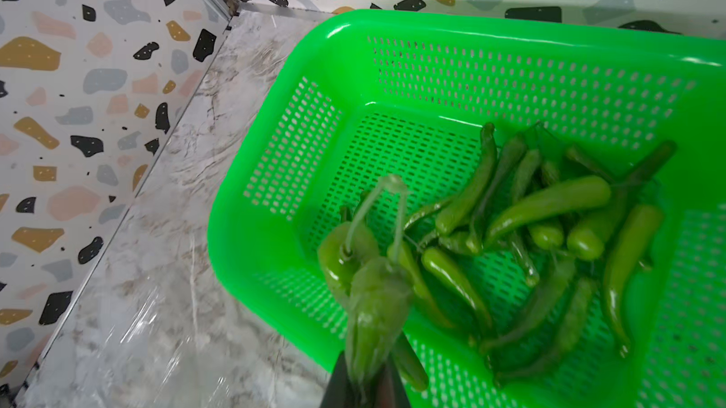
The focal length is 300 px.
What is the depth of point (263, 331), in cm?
33.4
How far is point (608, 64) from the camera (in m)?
0.206
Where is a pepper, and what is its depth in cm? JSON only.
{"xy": [645, 218], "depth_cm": 21.1}
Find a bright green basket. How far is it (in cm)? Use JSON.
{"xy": [387, 88], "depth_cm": 33.8}
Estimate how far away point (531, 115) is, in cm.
27.0
